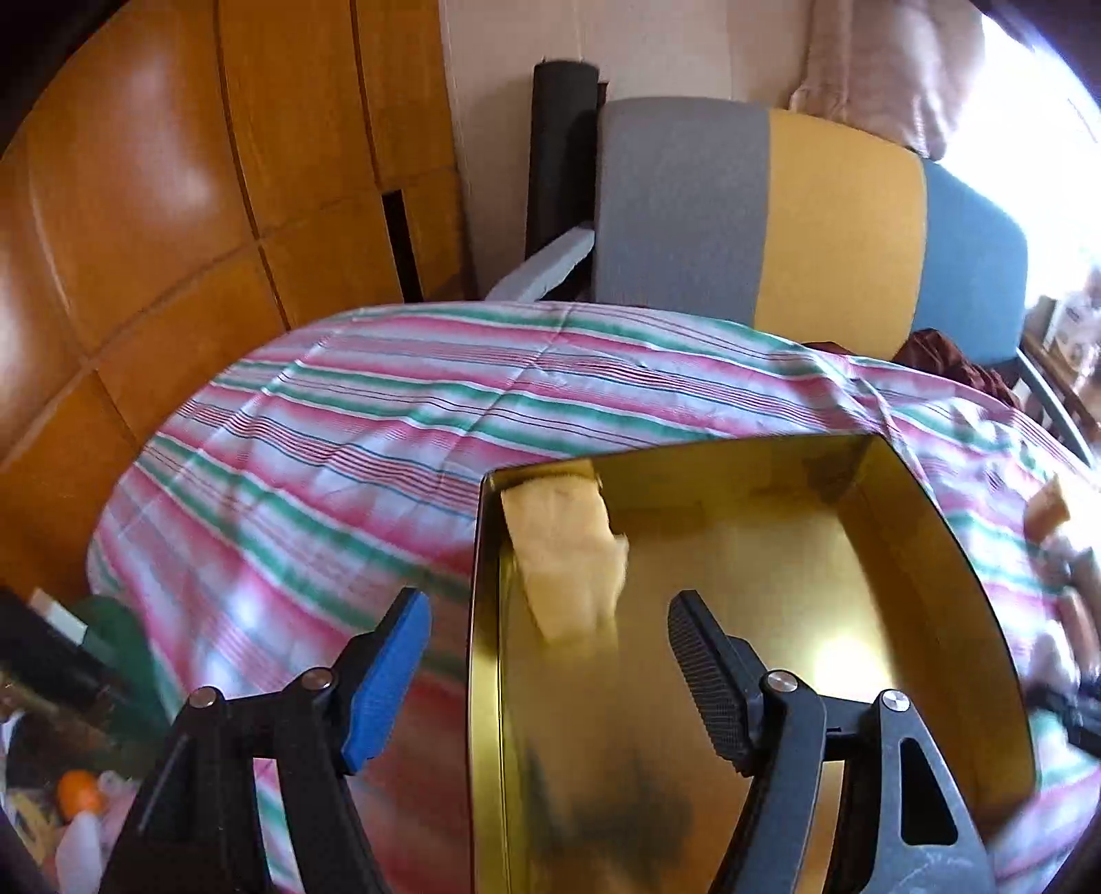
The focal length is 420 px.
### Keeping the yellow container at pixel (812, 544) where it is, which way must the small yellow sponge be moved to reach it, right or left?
Right.

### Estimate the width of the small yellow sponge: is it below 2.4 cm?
No.

